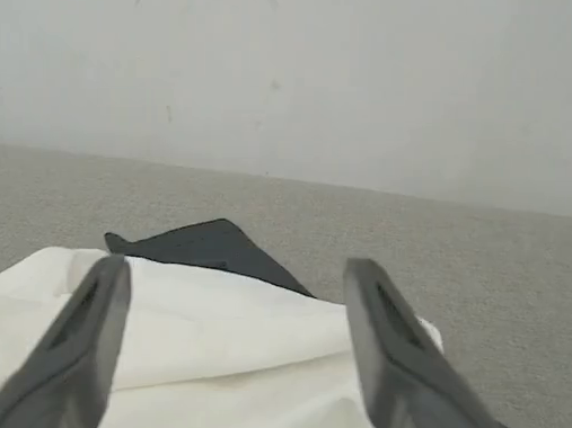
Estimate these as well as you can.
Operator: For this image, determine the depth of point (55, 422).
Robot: 7.6 centimetres, roughly.
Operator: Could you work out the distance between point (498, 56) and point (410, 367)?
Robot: About 55.0 centimetres, straight-line.
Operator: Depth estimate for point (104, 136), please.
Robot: Its depth is about 68.4 centimetres.
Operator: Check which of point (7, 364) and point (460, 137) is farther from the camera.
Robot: Point (460, 137) lies farther out.
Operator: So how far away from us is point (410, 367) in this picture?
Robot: 8.3 centimetres or so.
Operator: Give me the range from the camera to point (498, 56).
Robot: Estimated at 56.8 centimetres.
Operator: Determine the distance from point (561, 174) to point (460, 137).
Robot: I get 11.6 centimetres.
